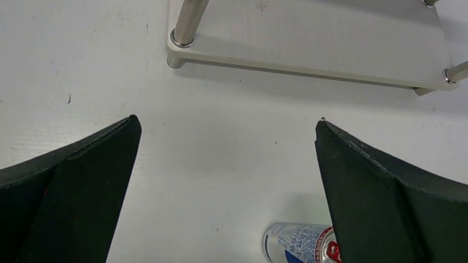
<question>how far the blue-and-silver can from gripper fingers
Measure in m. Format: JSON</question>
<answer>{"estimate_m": 0.223}</answer>
